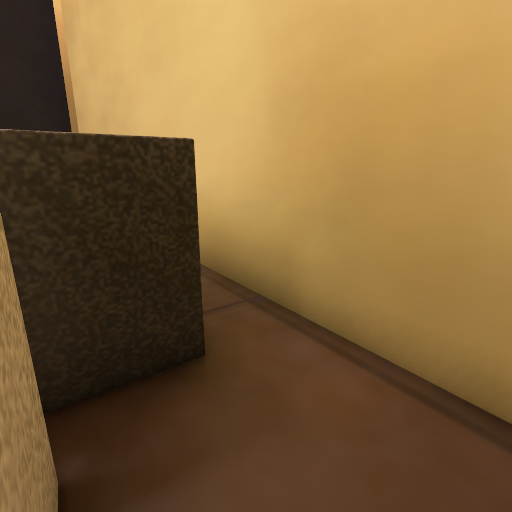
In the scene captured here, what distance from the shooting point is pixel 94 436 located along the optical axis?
20.1 centimetres

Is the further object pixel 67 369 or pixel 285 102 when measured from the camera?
pixel 285 102

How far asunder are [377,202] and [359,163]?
36 millimetres

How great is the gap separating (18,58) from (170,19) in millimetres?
1191

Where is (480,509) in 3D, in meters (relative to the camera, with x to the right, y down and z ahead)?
(0.108, 0.122, 0.157)

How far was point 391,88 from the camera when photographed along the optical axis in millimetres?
236

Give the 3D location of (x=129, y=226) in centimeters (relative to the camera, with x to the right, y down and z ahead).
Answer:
(-8.7, -2.0, 22.5)

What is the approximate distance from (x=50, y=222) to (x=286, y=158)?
0.225 meters

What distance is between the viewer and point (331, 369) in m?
0.266

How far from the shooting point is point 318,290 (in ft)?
1.083

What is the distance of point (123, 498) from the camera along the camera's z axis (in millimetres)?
163

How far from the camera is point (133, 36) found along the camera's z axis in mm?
639

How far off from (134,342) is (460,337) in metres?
0.233

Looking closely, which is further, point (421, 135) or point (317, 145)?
point (317, 145)

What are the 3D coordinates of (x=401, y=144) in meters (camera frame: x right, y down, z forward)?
(0.105, -0.081, 0.236)

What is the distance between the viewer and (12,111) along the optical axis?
4.275 feet

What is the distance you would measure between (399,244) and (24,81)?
5.351ft

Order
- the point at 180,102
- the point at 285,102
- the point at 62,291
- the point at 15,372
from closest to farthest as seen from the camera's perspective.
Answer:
the point at 15,372, the point at 62,291, the point at 285,102, the point at 180,102

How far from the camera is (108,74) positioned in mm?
824

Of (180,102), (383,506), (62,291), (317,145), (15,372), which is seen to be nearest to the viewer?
(15,372)

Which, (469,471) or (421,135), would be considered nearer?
(469,471)

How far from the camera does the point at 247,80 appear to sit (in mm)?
370

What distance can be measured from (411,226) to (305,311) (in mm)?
151
